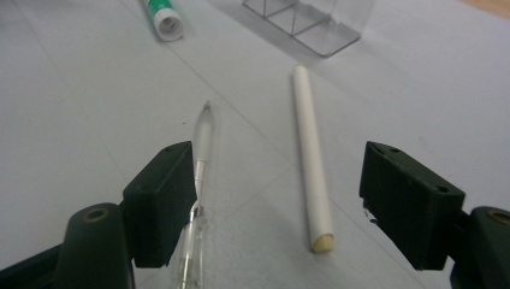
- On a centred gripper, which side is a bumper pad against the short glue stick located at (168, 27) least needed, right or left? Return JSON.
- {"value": "right"}
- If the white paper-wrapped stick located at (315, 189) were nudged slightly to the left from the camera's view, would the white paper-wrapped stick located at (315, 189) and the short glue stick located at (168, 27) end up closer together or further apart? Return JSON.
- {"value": "closer together"}
